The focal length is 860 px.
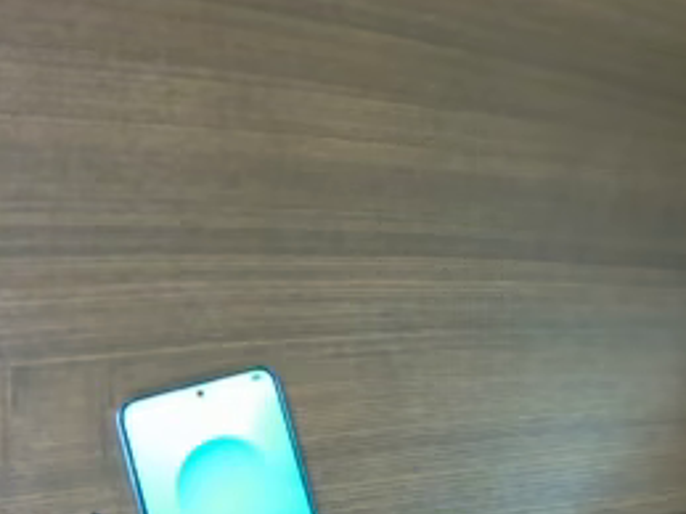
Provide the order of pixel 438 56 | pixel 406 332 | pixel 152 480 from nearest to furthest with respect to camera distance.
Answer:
1. pixel 152 480
2. pixel 406 332
3. pixel 438 56

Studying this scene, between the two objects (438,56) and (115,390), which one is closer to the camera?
(115,390)

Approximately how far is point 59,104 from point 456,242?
0.207 meters

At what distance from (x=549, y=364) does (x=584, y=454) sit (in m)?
0.054

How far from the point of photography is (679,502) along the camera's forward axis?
482 millimetres

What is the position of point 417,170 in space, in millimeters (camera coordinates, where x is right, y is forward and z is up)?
(43, 485, 48)

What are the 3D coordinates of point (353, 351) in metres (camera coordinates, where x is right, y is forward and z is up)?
(0.007, 0.438, -0.047)

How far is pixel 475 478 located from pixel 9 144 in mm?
269

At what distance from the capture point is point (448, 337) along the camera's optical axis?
1.509 ft

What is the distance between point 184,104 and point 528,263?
20.5 cm

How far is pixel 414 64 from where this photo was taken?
1.661 feet

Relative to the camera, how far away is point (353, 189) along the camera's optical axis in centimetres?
46.6

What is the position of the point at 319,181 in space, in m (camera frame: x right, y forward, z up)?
(-0.010, 0.460, 0.039)

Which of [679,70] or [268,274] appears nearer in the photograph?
[268,274]

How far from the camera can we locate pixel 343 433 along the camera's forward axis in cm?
42.3

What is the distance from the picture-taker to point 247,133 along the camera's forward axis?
45.3 cm

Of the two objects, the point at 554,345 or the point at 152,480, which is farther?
the point at 554,345

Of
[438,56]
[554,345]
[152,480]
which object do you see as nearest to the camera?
[152,480]

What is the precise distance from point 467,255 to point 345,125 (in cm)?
9.7

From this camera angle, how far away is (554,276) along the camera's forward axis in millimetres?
498

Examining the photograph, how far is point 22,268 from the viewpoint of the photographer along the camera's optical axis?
0.397 metres

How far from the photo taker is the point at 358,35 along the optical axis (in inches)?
19.59

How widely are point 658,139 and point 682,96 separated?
49 mm
